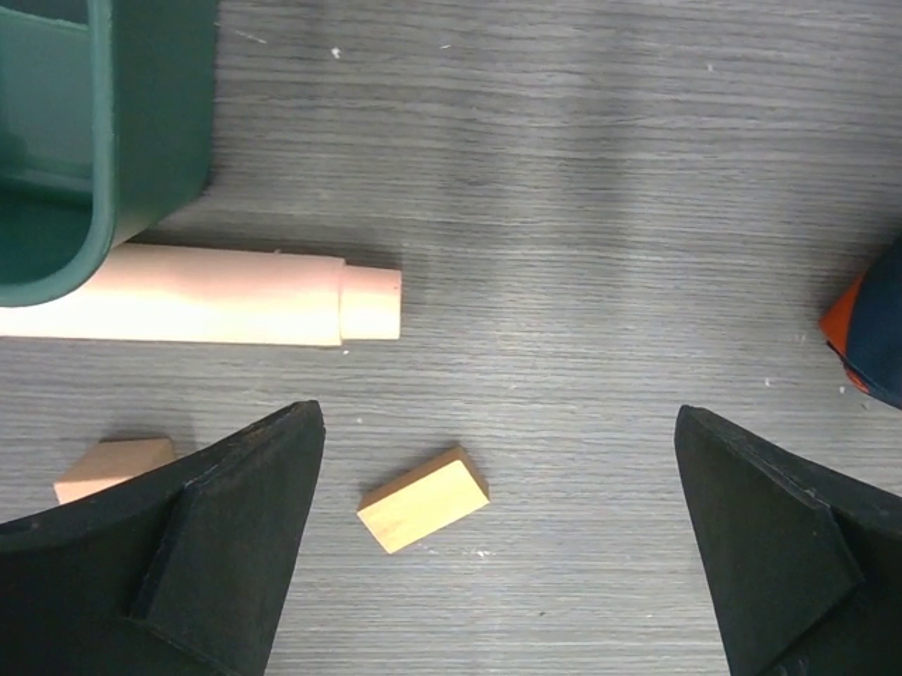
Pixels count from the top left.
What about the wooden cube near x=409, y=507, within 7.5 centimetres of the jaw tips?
No.
